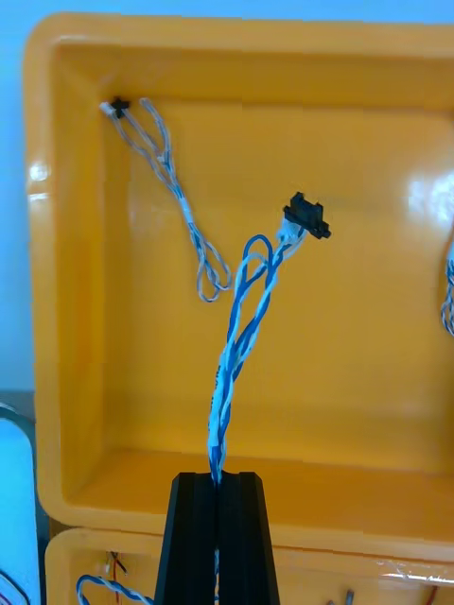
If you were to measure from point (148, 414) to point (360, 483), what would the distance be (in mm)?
172

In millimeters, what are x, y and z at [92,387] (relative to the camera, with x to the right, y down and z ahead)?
(-94, 63, 276)

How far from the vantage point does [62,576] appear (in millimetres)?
254

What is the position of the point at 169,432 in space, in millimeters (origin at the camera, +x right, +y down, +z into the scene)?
(-39, 105, 300)

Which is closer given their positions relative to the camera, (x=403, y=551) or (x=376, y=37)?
(x=376, y=37)

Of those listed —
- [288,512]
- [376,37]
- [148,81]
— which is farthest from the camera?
[288,512]

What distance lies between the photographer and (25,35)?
253mm

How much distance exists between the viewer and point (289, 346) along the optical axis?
0.281 metres

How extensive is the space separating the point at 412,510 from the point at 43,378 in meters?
0.263

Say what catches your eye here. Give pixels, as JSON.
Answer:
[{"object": "blue-white cable", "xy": [241, 340]}]

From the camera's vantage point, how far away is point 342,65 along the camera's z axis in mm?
198

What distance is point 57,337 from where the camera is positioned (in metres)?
0.222

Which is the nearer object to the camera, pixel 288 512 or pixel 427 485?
pixel 288 512

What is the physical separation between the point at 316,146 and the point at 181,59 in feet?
0.342

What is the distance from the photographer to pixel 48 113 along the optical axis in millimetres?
198

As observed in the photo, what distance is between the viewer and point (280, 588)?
1.050ft

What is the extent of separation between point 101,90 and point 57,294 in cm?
13.5

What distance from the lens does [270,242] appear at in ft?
0.870
